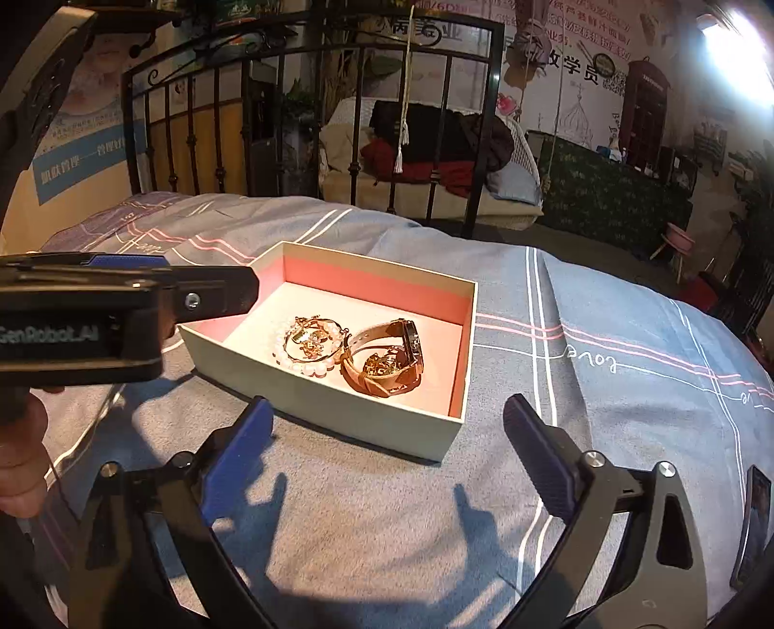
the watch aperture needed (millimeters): 55
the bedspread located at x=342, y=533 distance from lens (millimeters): 123
